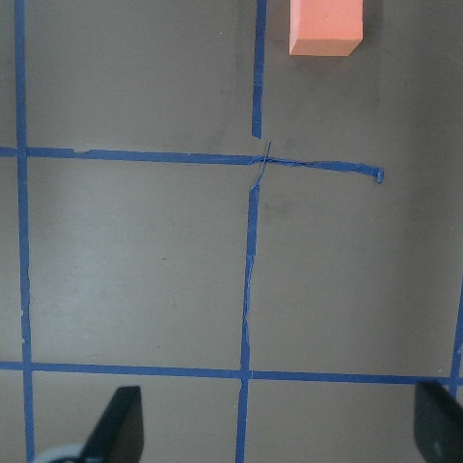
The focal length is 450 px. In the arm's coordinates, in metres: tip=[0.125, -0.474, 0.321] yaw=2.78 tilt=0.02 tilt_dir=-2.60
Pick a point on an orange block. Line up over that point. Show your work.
Orange block: at (324, 25)
Going straight down, the gripper lands at: (252, 259)
Gap right in the image ≈ 0.065 m
Gap up in the image ≈ 0.217 m
Image right, in the arm's axes = (cos(yaw), sin(yaw)) = (cos(2.78), sin(2.78)) = (-0.935, 0.354)
Image up, in the arm's axes = (-sin(yaw), cos(yaw)) = (-0.354, -0.935)
Move = gap right × image right + gap up × image up = 0.065 × (-0.935, 0.354) + 0.217 × (-0.354, -0.935) = (-0.138, -0.180) m
New position = tip + move = (0.125, -0.474) + (-0.138, -0.180) = (-0.013, -0.654) m
Length of the move = √((-0.138)² + (-0.180)²) = 0.227 m
Lined up before moving (within 0.02 m)? 0.227 ≥ 0.02, so no
